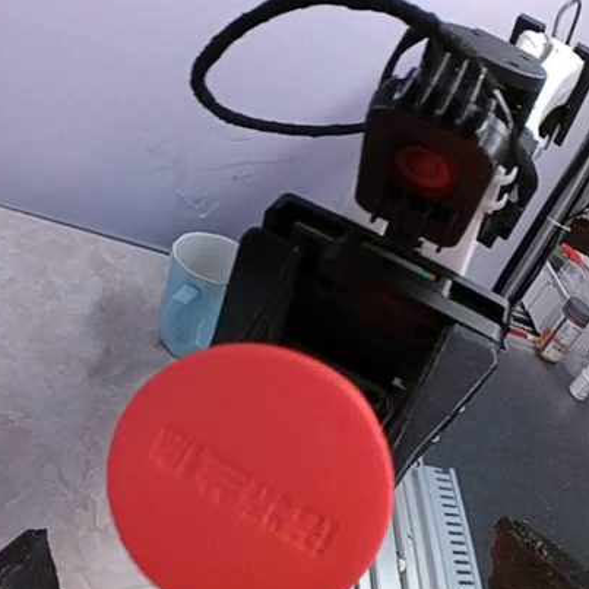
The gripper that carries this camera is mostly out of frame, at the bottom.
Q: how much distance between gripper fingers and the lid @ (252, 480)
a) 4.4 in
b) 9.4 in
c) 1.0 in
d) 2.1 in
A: c
